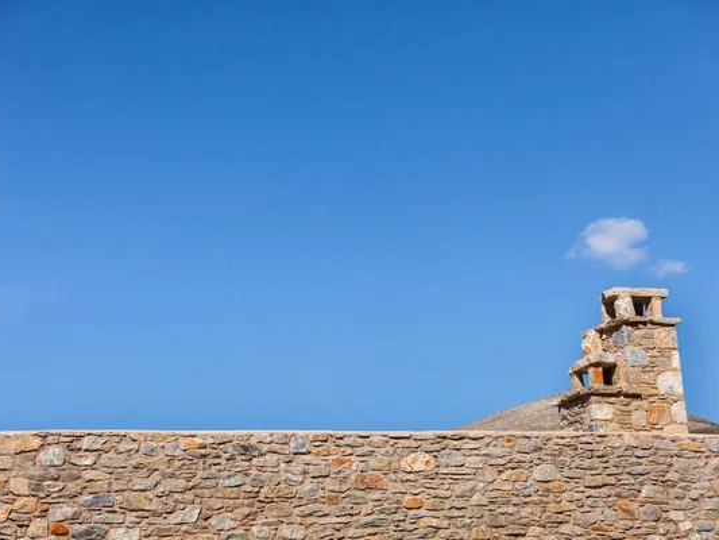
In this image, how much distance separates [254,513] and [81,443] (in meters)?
2.07

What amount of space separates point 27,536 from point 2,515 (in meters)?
0.36

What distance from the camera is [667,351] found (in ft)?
39.1

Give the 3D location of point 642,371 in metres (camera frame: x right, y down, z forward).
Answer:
(3.67, 1.32, 11.80)

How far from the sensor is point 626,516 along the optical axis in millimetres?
11034

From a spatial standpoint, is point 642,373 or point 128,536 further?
point 642,373

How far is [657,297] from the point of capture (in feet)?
39.7

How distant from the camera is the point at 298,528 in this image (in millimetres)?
10211

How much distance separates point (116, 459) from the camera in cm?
1000

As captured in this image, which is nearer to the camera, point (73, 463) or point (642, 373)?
point (73, 463)

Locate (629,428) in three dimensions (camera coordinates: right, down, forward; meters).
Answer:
(3.42, 2.01, 11.56)

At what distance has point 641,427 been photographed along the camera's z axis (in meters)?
11.6

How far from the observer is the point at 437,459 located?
1072cm

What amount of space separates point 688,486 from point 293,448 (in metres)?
4.94

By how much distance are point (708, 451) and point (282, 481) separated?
5372 mm

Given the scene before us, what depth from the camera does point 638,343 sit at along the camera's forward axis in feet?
38.9

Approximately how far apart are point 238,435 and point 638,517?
4.96 m

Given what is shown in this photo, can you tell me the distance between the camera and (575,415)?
479 inches

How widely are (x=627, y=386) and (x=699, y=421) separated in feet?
28.0

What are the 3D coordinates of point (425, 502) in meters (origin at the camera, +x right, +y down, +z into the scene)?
(0.77, 2.71, 10.58)
